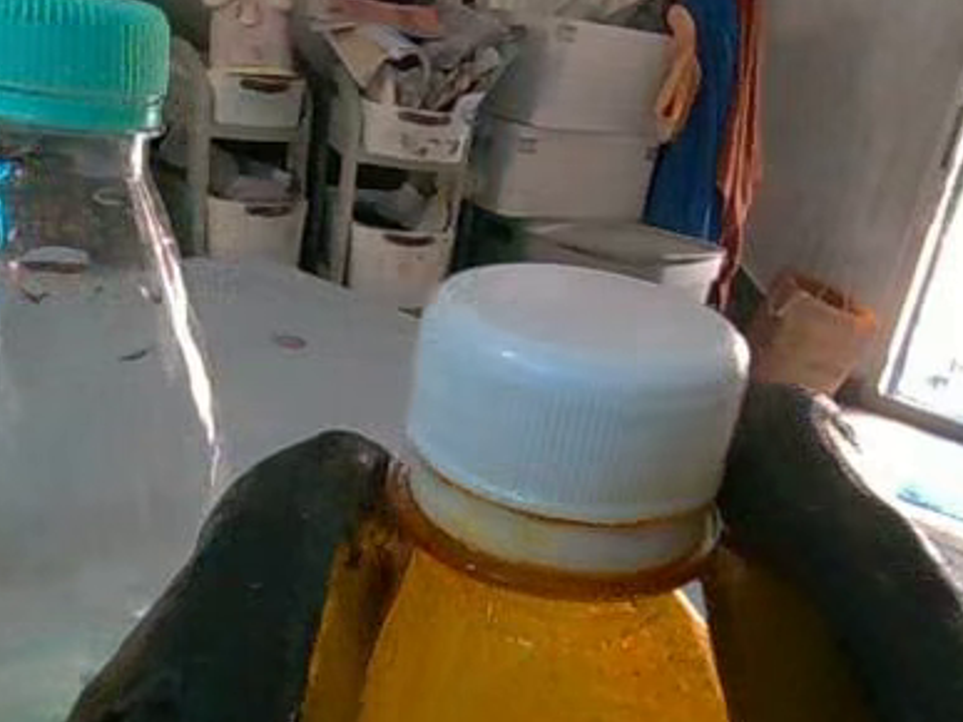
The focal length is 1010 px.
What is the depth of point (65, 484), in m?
0.135
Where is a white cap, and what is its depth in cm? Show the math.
Location: (573, 392)
Edge pixels: (416, 363), (733, 426)
Apparent size = sqrt((733 - 416)^2 + (426 - 363)^2) = 323 px
True size: about 2.6 cm
Depth = focal length * true size / apparent size = 1010 * 2.6 / 323 = 8.1 cm
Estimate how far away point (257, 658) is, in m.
0.062
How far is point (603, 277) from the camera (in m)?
0.093
